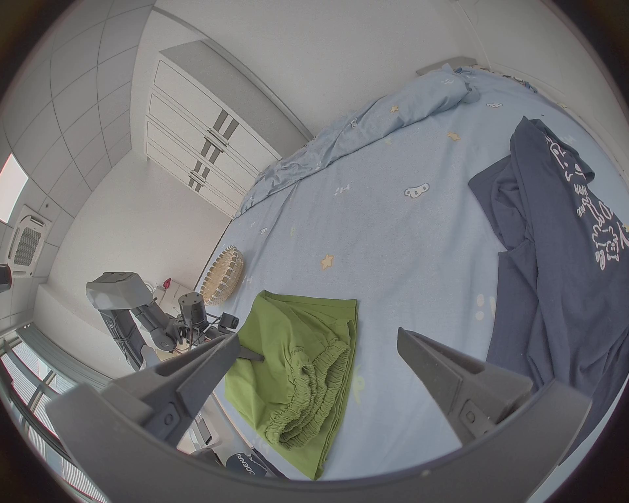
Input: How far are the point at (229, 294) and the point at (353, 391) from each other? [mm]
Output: 505 millimeters
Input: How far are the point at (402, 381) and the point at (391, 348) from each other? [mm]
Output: 45 millimeters
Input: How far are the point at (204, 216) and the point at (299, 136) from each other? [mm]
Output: 2021 millimeters
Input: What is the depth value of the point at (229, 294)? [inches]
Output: 22 inches
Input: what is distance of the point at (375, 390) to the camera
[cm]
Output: 18 centimeters
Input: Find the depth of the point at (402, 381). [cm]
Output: 16 centimeters
